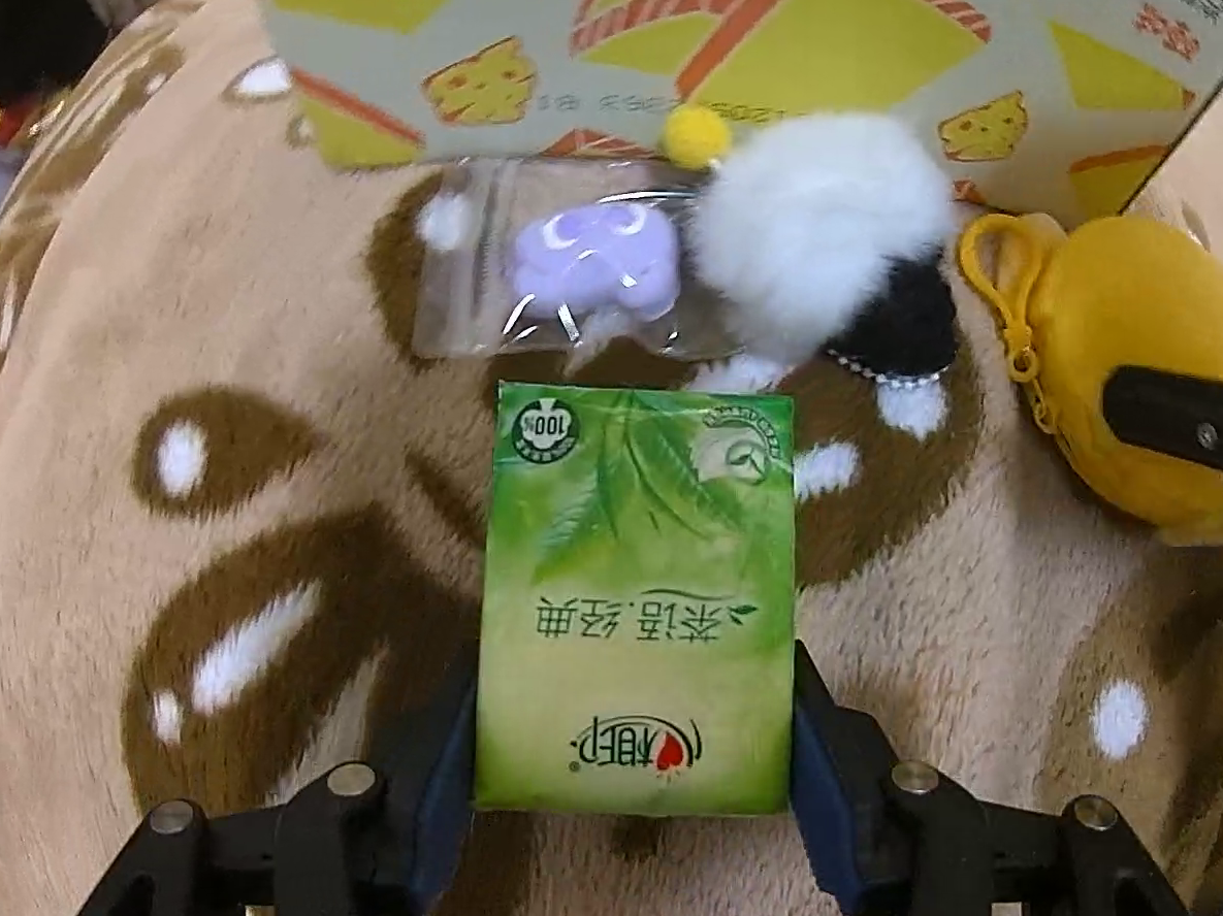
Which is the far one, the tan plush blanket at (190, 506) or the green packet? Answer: tan plush blanket
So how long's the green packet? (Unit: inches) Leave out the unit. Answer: 2.7
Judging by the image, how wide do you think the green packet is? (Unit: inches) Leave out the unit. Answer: 1.9
